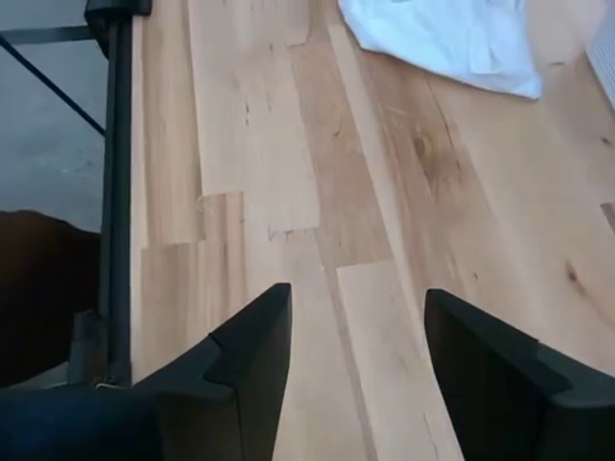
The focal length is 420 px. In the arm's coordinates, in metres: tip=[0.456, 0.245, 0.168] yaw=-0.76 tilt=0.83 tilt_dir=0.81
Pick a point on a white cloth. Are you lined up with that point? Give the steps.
White cloth: pixel (461, 37)
Where the gripper would land if it went straight down: (336, 384)
Error right in the picture ~ 0.116 m
Error up in the picture ~ 0.293 m
Picture right, in the arm's axes = (cos(yaw), sin(yaw)) = (cos(-0.76), sin(-0.76)) = (0.725, -0.689)
Picture up, in the arm's axes = (-sin(yaw), cos(yaw)) = (0.689, 0.725)
Move = error right * picture right + error up * picture up = 0.116 * (0.725, -0.689) + 0.293 * (0.689, 0.725) = (0.286, 0.133) m
New position = tip + move = (0.456, 0.245) + (0.286, 0.133) = (0.742, 0.378) m
Distance to move = sqrt(0.286**2 + 0.133**2) = 0.315 m
Lined up (within 0.02 m)? 0.315 >= 0.02, so no
